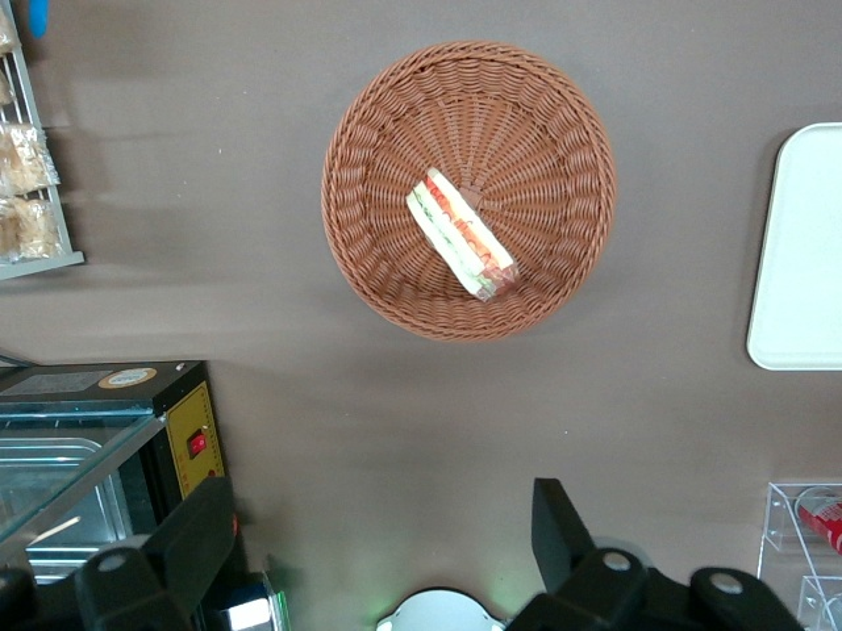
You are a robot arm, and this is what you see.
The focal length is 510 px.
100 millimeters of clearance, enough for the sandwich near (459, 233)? yep
